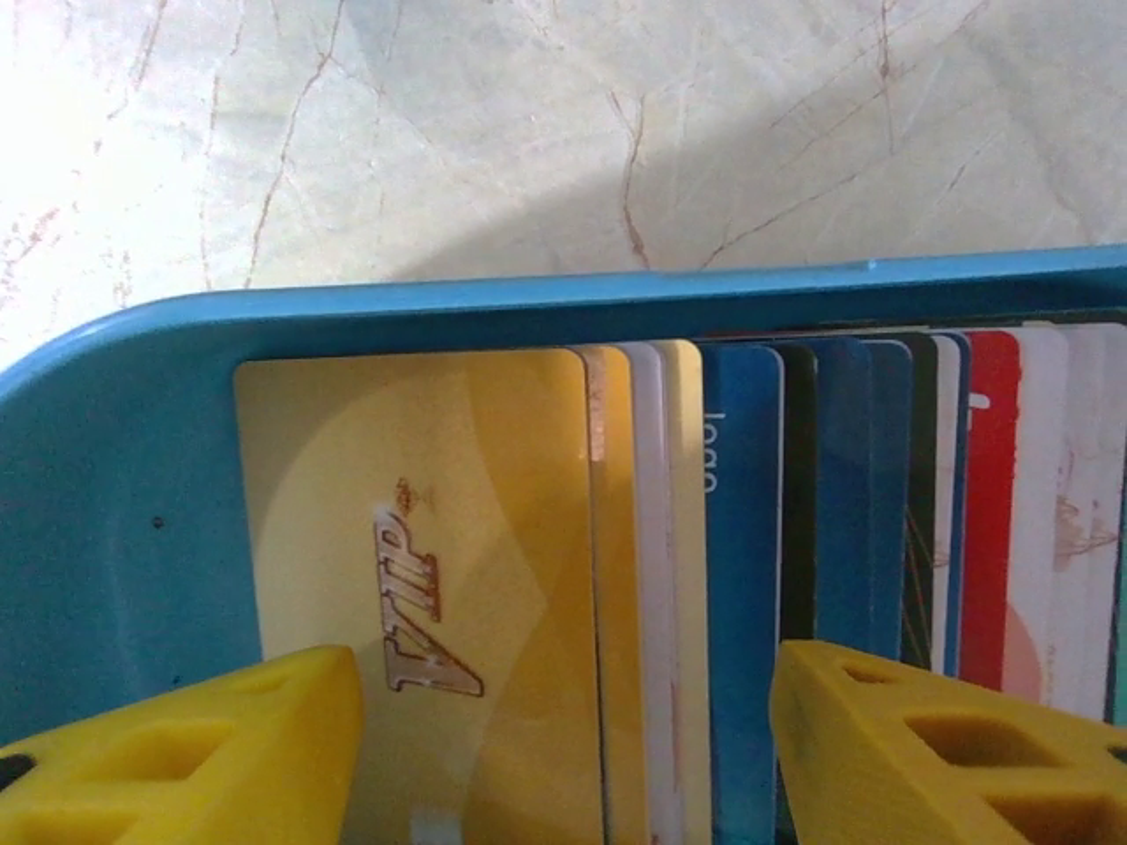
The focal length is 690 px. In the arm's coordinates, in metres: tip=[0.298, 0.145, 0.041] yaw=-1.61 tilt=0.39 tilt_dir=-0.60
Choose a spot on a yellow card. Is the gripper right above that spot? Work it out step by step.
Yellow card: at (419, 483)
Where the gripper would land: (554, 657)
Offset right in the picture ~ -0.019 m
Offset up in the picture ~ 0.025 m
Picture right, in the arm's axes = (cos(yaw), sin(yaw)) = (cos(-1.61), sin(-1.61)) = (-0.039, -0.999)
Picture up, in the arm's axes = (-sin(yaw), cos(yaw)) = (0.999, -0.039)
Move = offset right * picture right + offset up * picture up = -0.019 * (-0.039, -0.999) + 0.025 * (0.999, -0.039) = (0.026, 0.018) m
Goal = tip + move = (0.298, 0.145) + (0.026, 0.018) = (0.324, 0.163) m
Distance to move = sqrt(0.026**2 + 0.018**2) = 0.032 m
Lined up (within 0.02 m)? 0.032 >= 0.02, so no
